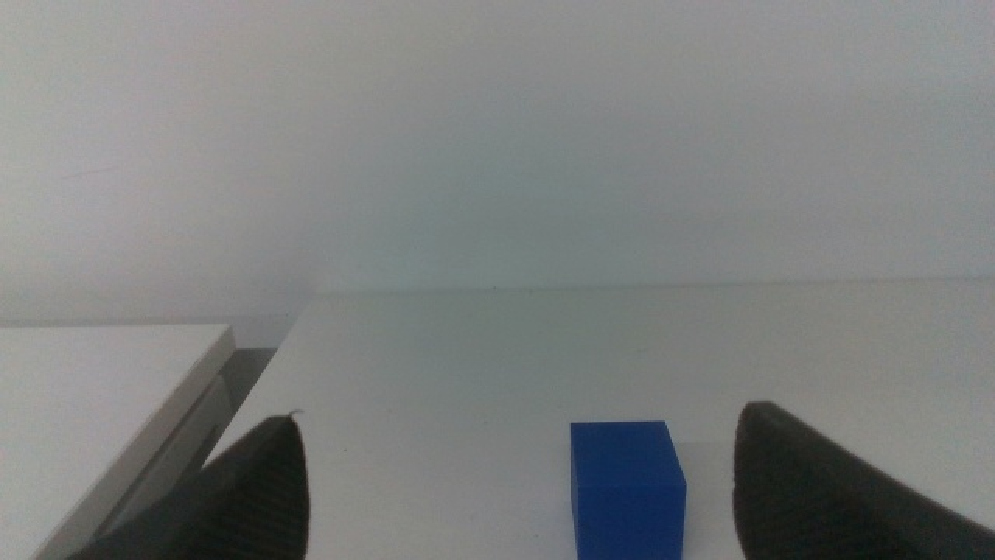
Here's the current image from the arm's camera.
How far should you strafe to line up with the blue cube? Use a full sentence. The TCP must translate sideways to align with the blue cube, by 54 millimetres to the right.
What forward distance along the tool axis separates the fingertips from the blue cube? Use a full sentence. The forward distance from the fingertips along the gripper's pointing direction to the blue cube is 162 millimetres.
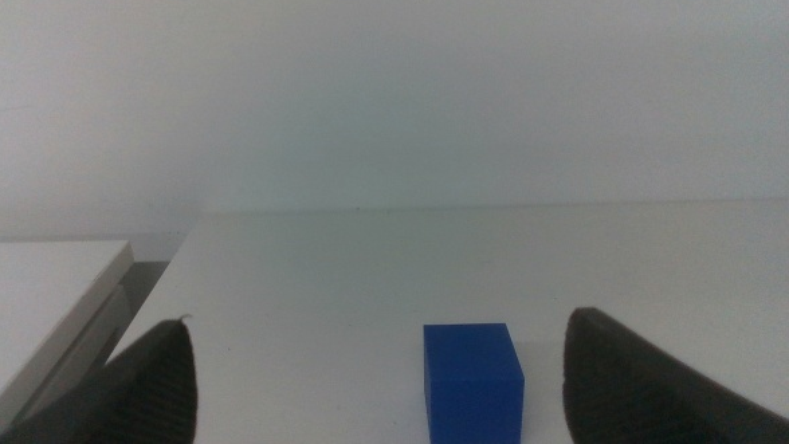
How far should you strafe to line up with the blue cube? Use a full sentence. The TCP must translate sideways to align with the blue cube, by 55 millimetres to the right.
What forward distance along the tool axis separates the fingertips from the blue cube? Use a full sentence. The forward distance from the fingertips along the gripper's pointing direction to the blue cube is 162 millimetres.
